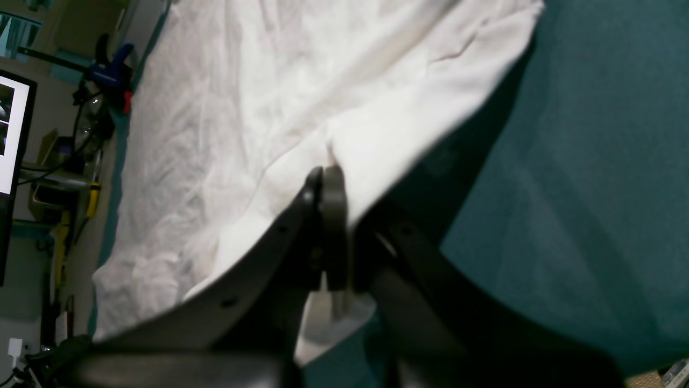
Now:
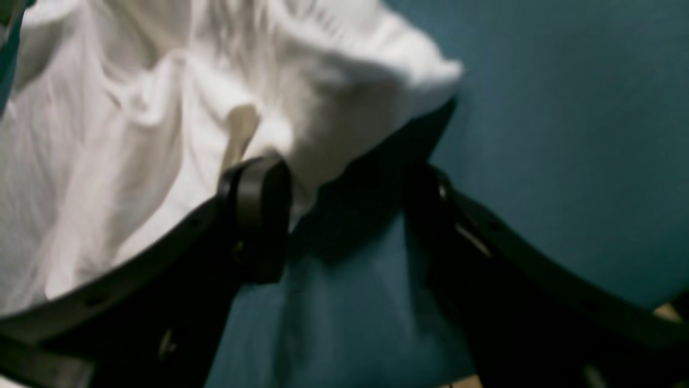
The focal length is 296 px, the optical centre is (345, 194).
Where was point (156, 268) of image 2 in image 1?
on the gripper
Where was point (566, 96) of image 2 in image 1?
out of view
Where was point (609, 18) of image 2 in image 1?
out of view
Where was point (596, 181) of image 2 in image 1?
out of view
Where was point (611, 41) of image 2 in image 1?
out of view
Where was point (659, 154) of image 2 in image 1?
out of view
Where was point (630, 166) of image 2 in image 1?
out of view
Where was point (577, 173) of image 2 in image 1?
out of view
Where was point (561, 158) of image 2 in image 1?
out of view
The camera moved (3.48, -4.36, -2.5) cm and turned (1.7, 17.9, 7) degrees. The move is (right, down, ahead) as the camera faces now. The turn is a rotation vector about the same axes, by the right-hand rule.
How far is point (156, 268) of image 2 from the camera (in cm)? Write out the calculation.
Match in image 1: it moves with the camera, so can't triangulate
Depth by eye ≈ 6.2 cm
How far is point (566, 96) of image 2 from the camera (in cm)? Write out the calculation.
Match in image 1: out of view, so can't triangulate
Depth by eye ≈ 10.5 cm
